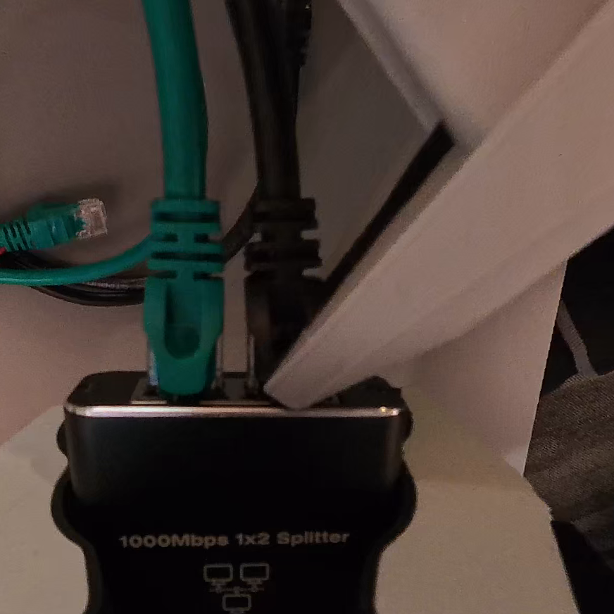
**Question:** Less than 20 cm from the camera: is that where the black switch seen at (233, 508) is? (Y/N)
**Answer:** Y.

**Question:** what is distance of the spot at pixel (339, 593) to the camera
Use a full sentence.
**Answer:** The camera's distance to the spot at pixel (339, 593) comes out to 8.9 cm.

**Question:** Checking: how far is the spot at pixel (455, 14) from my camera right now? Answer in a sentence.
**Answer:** In this image, the depth of the spot at pixel (455, 14) is roughly 5.6 cm.

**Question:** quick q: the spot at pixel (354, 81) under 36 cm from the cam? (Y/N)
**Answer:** Y.

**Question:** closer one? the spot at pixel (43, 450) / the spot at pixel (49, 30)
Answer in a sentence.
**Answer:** Between the spot at pixel (43, 450) and the spot at pixel (49, 30), the lens is nearest to the spot at pixel (43, 450).

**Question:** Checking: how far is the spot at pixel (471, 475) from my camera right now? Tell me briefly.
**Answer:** The depth of the spot at pixel (471, 475) is 9.8 cm.

